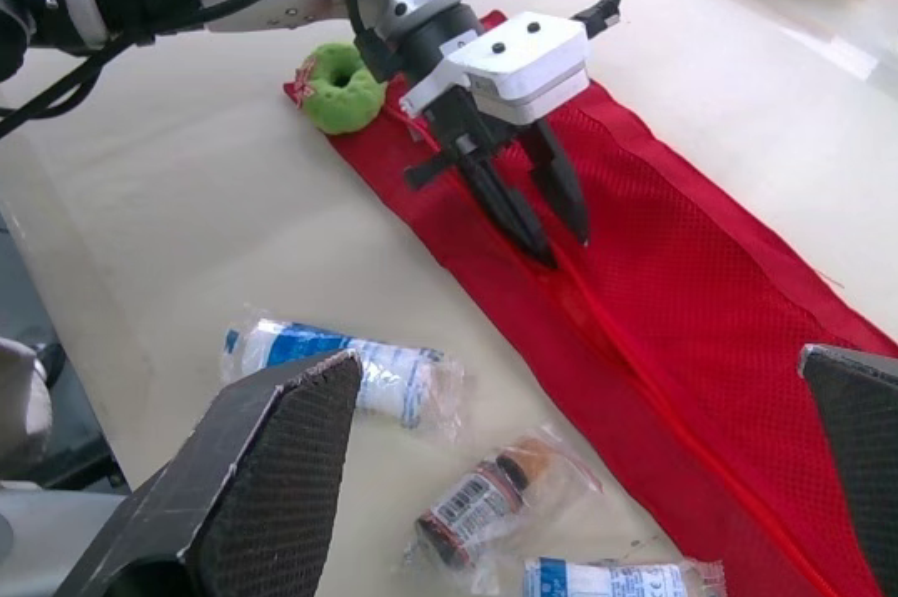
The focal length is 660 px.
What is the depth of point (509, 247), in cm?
36.5
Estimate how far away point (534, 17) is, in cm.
29.2
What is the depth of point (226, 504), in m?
0.06
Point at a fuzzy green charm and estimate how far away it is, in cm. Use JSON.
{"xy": [338, 94], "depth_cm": 40.5}
